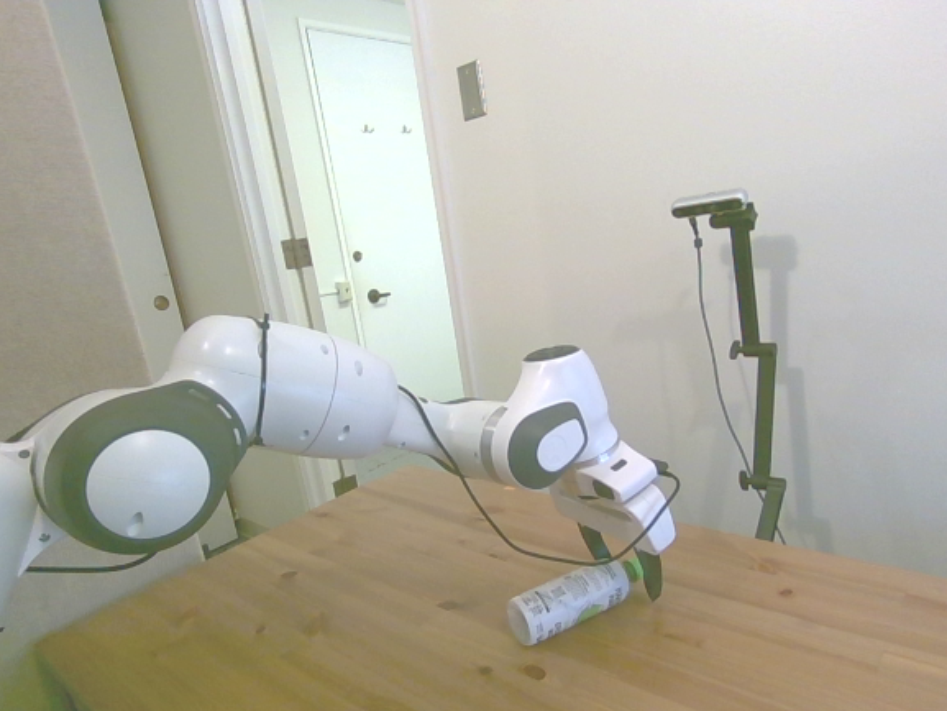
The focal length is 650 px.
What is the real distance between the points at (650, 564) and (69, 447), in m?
0.624
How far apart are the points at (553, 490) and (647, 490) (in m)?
0.171
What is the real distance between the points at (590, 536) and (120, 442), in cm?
62.0
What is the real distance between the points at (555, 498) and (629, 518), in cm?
15.1
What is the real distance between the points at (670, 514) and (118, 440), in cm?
56.3
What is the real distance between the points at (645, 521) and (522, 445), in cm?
17.5
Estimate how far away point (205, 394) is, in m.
0.447
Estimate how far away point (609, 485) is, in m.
0.731
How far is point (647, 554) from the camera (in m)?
0.782
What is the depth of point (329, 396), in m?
0.521
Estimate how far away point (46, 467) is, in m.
0.392
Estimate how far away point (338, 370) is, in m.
0.532
